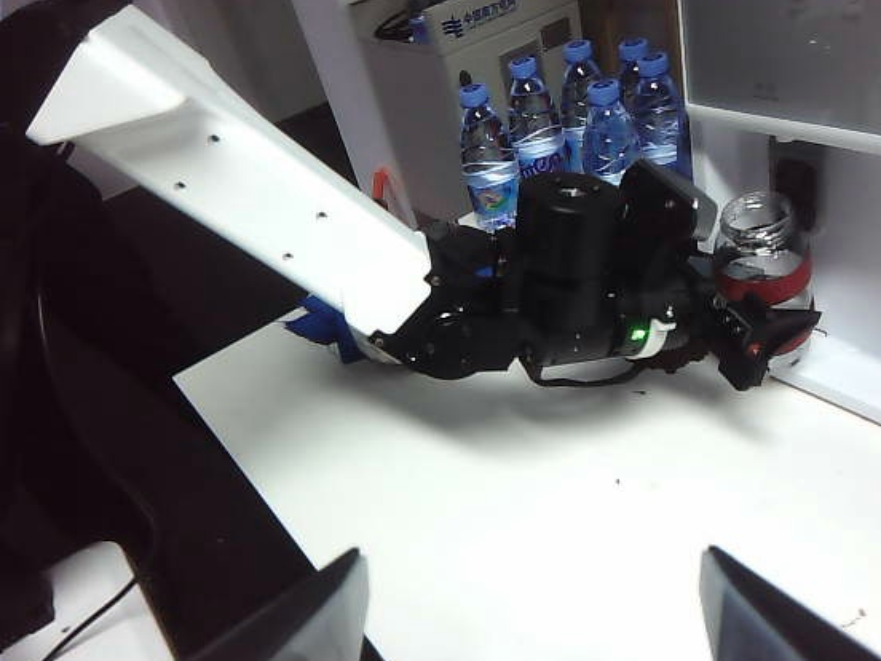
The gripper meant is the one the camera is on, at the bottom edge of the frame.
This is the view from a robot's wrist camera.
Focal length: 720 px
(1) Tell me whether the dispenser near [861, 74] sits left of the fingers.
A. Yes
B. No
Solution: B.
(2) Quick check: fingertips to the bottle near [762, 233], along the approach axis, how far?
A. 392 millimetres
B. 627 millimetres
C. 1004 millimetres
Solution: A.
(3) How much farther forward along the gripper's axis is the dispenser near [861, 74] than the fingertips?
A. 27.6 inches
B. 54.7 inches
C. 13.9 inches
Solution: C.
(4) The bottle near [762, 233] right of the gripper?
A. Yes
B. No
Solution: A.
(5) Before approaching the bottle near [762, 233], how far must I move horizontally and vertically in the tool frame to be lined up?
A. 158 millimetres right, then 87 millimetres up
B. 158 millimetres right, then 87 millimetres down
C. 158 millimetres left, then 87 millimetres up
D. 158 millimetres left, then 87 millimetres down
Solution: B.
